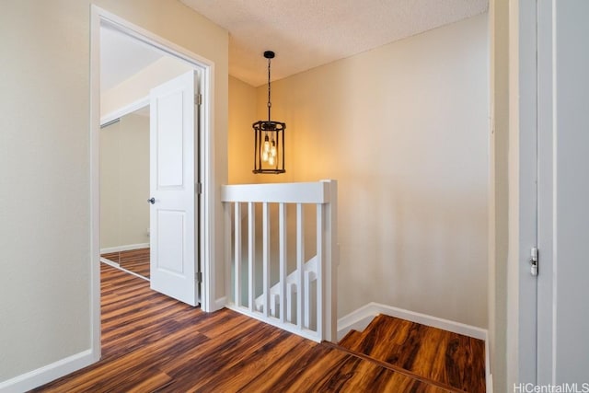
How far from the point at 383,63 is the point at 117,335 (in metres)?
3.24

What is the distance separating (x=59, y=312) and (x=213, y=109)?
169cm

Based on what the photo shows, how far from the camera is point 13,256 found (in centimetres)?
129

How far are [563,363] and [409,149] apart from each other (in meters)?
2.11

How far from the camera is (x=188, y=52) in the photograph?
2035mm

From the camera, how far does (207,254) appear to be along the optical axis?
2.22m

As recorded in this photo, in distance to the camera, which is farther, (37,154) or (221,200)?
(221,200)

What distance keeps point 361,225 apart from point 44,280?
2.45m

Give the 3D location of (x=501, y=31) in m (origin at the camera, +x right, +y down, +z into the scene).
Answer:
(0.78, -0.62, 1.00)

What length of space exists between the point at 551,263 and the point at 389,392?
108cm

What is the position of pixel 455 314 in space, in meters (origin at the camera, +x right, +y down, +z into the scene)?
(1.38, 1.01, 2.28)

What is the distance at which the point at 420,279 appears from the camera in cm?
245

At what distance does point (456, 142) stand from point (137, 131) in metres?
3.54

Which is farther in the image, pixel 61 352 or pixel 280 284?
pixel 280 284

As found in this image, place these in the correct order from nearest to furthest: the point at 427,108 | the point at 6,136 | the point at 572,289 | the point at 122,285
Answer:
the point at 572,289 < the point at 6,136 < the point at 427,108 < the point at 122,285

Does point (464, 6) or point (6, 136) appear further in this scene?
point (464, 6)

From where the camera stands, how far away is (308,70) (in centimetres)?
317

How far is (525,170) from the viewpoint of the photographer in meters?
0.69

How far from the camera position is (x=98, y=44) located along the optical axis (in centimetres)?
157

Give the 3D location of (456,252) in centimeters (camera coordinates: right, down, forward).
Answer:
(140, 48, 228)

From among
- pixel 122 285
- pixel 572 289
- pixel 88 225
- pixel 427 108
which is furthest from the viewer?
pixel 122 285

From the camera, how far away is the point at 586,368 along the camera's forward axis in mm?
599

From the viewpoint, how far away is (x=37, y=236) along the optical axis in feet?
4.45
